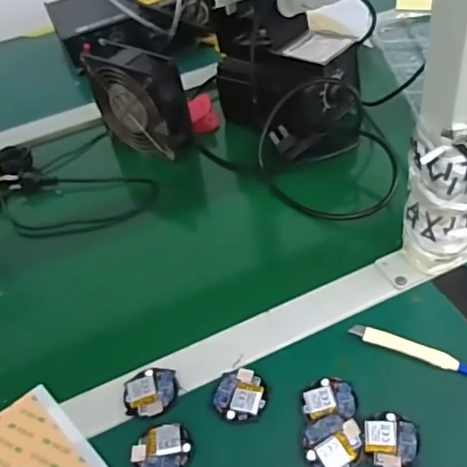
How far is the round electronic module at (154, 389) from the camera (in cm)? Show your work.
Endpoints: (123, 392), (178, 392)
True size ≈ 4.4 cm
Apparent size = 178 - 123 = 55 px
Focal length ≈ 550 px
Depth = focal length * true size / apparent size = 550 * 4.4 / 55 = 44.0 cm
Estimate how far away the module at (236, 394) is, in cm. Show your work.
Endpoints: (212, 395), (267, 395)
True size ≈ 4.3 cm
Apparent size = 267 - 212 = 55 px
Depth = focal length * true size / apparent size = 550 * 4.3 / 55 = 43.0 cm
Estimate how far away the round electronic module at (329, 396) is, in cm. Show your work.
Endpoints: (301, 399), (356, 399)
True size ≈ 4.3 cm
Apparent size = 356 - 301 = 55 px
Depth = focal length * true size / apparent size = 550 * 4.3 / 55 = 43.0 cm
